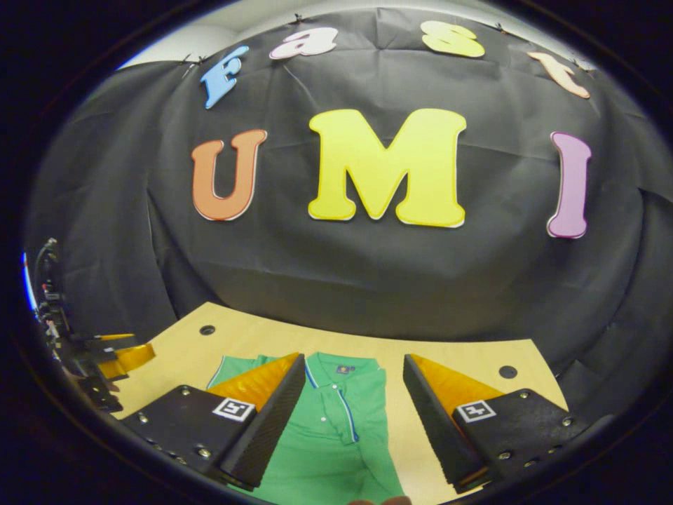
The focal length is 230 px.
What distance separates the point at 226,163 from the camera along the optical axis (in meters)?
0.561

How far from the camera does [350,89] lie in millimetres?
418

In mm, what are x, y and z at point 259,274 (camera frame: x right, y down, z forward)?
(-222, 71, 617)

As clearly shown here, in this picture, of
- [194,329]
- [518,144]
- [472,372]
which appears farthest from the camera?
[194,329]

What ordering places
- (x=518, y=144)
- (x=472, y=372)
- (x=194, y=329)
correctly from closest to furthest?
(x=518, y=144)
(x=472, y=372)
(x=194, y=329)

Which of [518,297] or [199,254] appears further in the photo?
[199,254]

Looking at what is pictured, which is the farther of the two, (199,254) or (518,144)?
(199,254)

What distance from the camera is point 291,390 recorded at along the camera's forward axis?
0.351ft

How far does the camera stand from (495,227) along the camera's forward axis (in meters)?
0.398

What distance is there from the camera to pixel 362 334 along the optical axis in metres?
0.595

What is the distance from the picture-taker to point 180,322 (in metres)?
0.588

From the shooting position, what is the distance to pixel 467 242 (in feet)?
1.410

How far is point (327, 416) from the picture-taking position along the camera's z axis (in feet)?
1.028

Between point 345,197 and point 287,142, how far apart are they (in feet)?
0.759

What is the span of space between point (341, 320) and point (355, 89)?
0.702m

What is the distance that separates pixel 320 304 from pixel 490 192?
528 mm

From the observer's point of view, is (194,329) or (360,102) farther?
(194,329)

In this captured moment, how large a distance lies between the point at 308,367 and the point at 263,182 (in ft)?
1.738

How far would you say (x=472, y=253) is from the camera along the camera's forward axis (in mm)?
431

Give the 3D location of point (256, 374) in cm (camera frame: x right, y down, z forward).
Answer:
(-4.9, 8.1, 10.8)

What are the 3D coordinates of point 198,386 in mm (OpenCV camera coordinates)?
(-331, 343, 353)

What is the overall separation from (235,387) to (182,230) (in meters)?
0.787

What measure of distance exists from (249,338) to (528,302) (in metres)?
0.778
